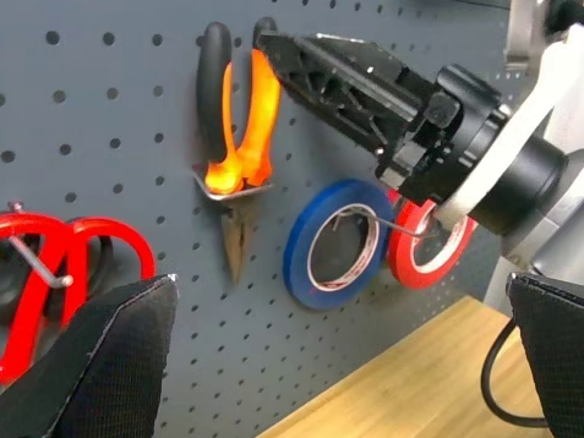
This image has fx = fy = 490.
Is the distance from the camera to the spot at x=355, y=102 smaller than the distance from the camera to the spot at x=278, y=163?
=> Yes
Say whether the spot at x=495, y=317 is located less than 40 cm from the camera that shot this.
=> No
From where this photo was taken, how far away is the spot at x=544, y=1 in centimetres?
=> Approximately 16.1 cm
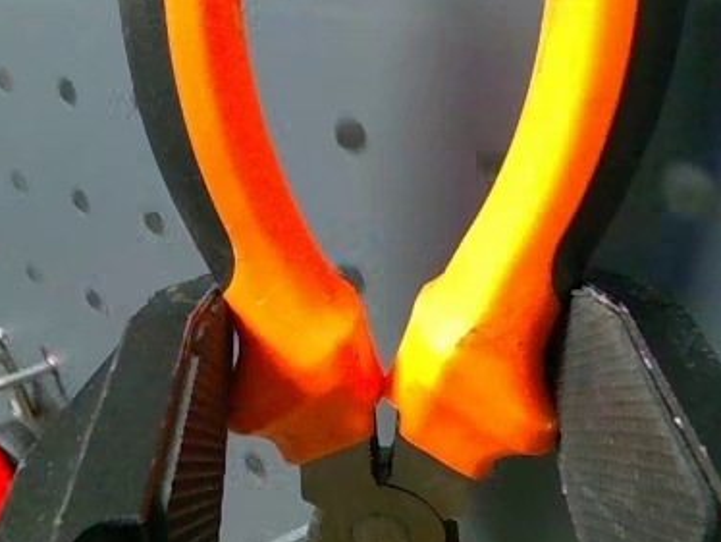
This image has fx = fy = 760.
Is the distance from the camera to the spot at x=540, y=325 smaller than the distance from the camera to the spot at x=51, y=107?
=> Yes
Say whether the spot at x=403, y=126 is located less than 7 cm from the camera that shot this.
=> No
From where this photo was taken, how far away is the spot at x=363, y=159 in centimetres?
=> Approximately 11.8 cm
